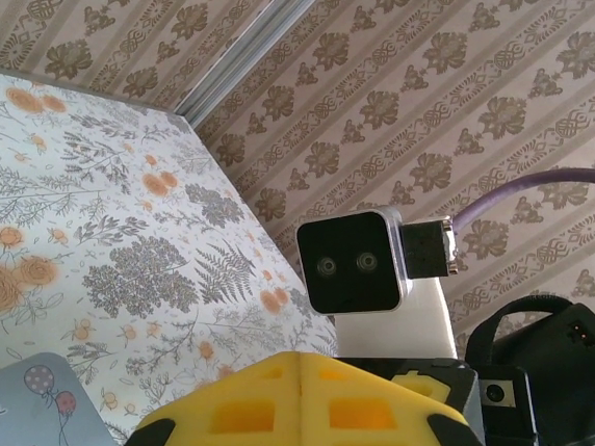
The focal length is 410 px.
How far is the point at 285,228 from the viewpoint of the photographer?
791 mm

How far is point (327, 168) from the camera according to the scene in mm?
751

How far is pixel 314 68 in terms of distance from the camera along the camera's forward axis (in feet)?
2.442

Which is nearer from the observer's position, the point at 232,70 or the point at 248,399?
the point at 248,399

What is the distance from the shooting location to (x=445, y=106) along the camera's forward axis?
2.192 feet

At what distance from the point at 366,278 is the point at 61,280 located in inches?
12.31

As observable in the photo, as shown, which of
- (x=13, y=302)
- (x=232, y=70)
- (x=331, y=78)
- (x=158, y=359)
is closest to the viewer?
(x=13, y=302)

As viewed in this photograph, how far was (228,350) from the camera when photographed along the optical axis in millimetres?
472

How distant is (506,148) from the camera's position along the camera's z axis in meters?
0.640

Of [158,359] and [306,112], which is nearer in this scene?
[158,359]

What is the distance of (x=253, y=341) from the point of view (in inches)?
20.44

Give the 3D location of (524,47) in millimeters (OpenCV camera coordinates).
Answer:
(349, -270, 619)

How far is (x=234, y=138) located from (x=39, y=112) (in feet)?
1.273

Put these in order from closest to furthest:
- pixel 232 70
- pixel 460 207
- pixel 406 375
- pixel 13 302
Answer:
pixel 406 375 → pixel 13 302 → pixel 460 207 → pixel 232 70

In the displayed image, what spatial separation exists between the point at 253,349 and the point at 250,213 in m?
0.297

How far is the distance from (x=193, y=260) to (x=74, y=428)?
31.7 cm

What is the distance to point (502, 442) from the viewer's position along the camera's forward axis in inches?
5.60

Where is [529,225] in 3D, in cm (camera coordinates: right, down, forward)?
(36.6, 0.3, 63.7)

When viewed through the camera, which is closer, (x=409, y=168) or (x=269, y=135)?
(x=409, y=168)

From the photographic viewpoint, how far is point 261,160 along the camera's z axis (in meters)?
0.800

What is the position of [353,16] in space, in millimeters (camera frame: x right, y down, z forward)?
(98, -364, 710)

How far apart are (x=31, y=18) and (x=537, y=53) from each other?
0.699 m

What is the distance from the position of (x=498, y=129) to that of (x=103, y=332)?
2.035 ft
